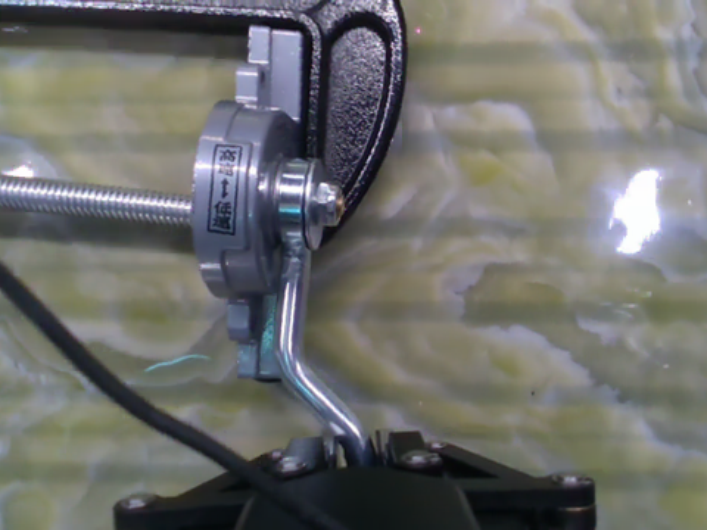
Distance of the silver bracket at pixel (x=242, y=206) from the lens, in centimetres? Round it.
Roughly 23 centimetres from the viewpoint.

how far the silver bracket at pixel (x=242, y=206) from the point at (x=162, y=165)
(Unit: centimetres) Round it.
Somewhere around 11 centimetres.

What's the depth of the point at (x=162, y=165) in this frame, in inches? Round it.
About 13 inches from the camera.

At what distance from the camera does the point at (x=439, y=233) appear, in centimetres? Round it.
Close to 31 centimetres.

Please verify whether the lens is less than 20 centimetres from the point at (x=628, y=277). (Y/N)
N.

